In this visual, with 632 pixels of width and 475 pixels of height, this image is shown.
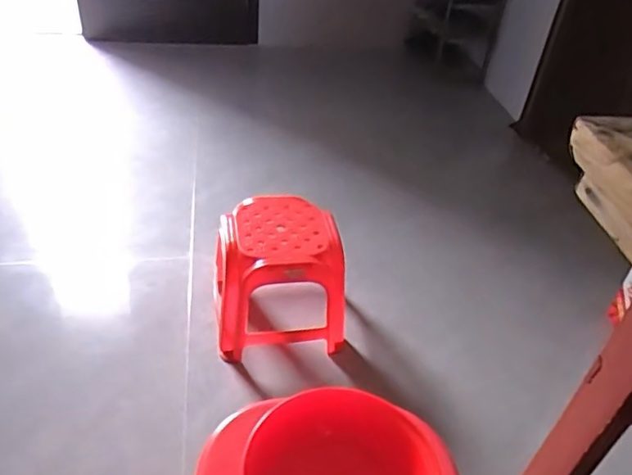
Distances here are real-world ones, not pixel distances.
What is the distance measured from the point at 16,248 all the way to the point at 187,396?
0.703m

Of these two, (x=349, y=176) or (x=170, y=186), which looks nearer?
(x=170, y=186)

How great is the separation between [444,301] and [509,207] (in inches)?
19.69

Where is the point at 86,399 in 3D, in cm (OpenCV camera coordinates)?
(-47.8, 33.7, 117.8)

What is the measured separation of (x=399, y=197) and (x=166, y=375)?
1082 mm

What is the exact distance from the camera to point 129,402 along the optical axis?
1.165m

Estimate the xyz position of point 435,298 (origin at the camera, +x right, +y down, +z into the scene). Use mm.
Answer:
(341, 173, 1607)

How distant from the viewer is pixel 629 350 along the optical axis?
50.0 centimetres

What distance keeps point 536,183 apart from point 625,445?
1055 millimetres

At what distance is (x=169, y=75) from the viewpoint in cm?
272.1

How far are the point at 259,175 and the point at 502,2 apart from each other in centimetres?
135.4

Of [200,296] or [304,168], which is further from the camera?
[304,168]

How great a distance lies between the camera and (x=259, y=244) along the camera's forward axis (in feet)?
3.935

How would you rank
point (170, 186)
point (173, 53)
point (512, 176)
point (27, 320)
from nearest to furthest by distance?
point (27, 320) < point (170, 186) < point (512, 176) < point (173, 53)

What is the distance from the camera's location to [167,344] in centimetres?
129.3

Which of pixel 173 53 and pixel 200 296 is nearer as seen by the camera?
pixel 200 296

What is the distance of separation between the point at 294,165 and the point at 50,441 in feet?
4.078

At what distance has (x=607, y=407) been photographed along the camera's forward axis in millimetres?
528

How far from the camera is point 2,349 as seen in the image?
127.1cm

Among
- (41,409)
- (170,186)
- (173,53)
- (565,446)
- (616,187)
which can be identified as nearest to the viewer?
(616,187)

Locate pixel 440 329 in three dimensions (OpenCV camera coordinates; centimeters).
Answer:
(32.7, 24.3, 149.4)

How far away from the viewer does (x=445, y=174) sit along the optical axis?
6.954ft

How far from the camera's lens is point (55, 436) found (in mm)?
1102
